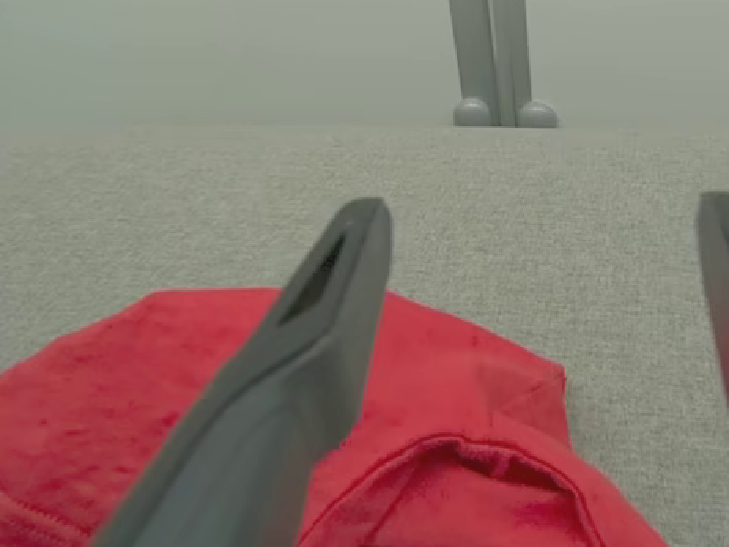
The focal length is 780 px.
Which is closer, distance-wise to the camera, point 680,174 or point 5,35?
point 680,174

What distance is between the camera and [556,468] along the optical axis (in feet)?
0.62

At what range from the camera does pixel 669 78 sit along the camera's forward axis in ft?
2.24

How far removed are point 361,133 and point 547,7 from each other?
0.993 ft

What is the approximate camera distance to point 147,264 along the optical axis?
403mm

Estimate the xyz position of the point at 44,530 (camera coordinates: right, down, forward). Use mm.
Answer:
(-82, 66, 236)

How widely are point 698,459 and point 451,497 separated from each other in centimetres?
10.4

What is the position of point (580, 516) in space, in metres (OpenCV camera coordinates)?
(0.051, 0.057, 0.187)

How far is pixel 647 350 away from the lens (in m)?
0.29

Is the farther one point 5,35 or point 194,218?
point 5,35

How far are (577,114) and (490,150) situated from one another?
34.1 cm

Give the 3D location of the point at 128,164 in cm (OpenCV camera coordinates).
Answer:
(-14.0, -6.7, 50.3)

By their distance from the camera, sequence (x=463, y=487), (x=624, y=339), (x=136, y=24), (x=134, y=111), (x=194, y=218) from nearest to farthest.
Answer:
(x=463, y=487)
(x=624, y=339)
(x=194, y=218)
(x=136, y=24)
(x=134, y=111)

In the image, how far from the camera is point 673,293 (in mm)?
314

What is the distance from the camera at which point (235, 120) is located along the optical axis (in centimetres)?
89.7

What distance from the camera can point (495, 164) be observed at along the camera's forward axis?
428 millimetres

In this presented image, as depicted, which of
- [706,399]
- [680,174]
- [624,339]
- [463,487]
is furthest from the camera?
[680,174]

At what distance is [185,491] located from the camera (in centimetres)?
7.2

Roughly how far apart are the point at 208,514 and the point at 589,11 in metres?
0.69

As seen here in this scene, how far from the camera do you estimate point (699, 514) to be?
24.0 centimetres

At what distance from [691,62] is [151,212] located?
0.49 meters

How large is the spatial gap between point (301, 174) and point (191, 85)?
1.589ft

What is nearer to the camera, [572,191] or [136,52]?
[572,191]
